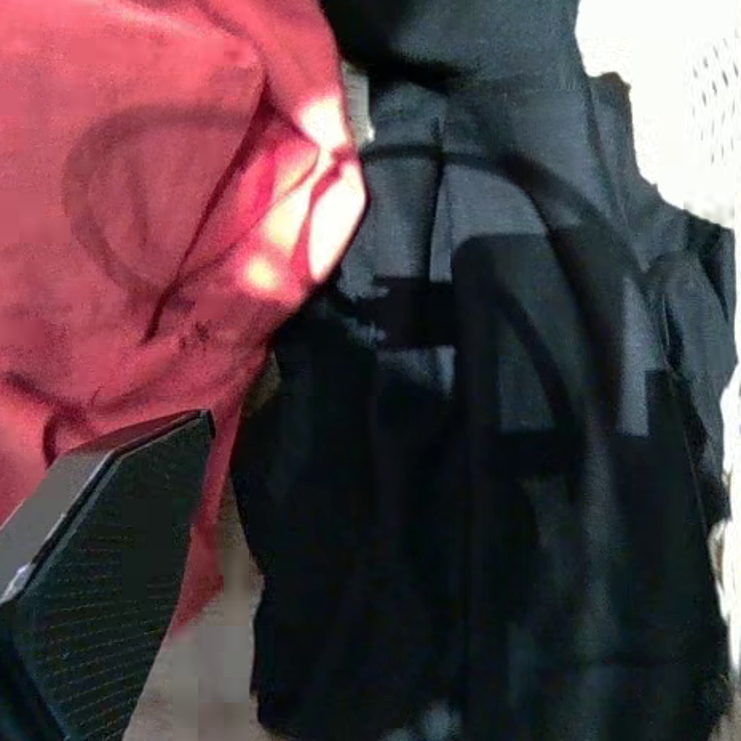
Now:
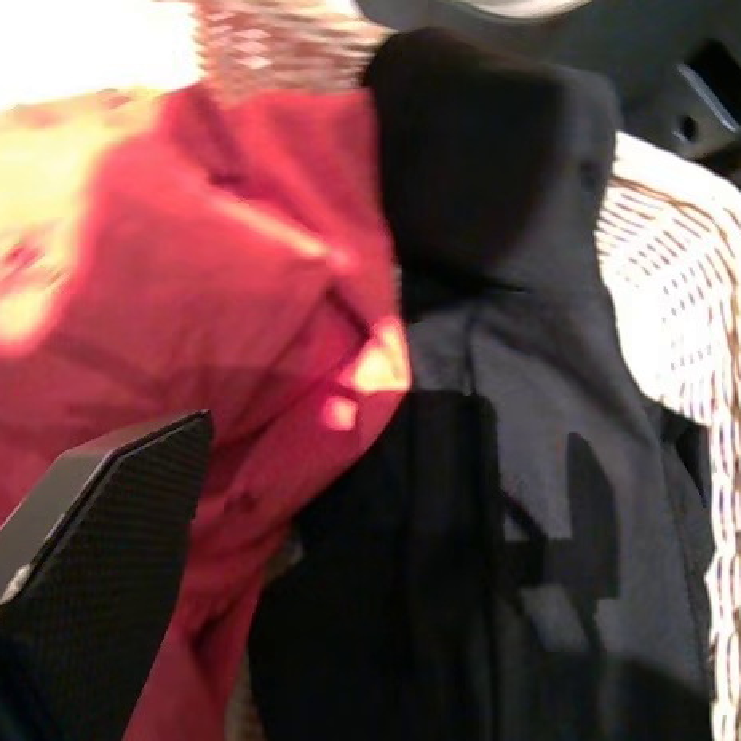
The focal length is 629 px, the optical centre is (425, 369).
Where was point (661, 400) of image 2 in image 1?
[684, 204]
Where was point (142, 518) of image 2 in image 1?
on the gripper
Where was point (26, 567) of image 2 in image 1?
on the gripper
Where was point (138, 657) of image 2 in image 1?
on the gripper
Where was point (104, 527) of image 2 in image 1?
on the gripper
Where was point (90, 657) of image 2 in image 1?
on the gripper
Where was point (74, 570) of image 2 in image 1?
on the gripper
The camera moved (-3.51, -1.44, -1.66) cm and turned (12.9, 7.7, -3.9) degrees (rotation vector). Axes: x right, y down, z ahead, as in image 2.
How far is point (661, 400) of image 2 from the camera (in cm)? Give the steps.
Match in image 1: (684, 204)
Lens distortion: small
Without the rotation = (684, 204) rotated by (-12.9, -7.7, 3.9) degrees = (589, 367)
Shift in x = 589 - 661 = -72 px
Pixels from centre = 589 - 425 = 164 px
Depth = (focal length * move right - pixels from centre * move ahead) / shift = (629 * (-3.51) - 164 * (-1.66)) / (-72) = (-2207.79 - (-272.24)) / (-72) = -1935.55 / (-72) = 26.9 cm
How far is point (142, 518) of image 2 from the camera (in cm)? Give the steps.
Match in image 1: it moves with the camera, so can't triangulate
Depth ~ 8.1 cm
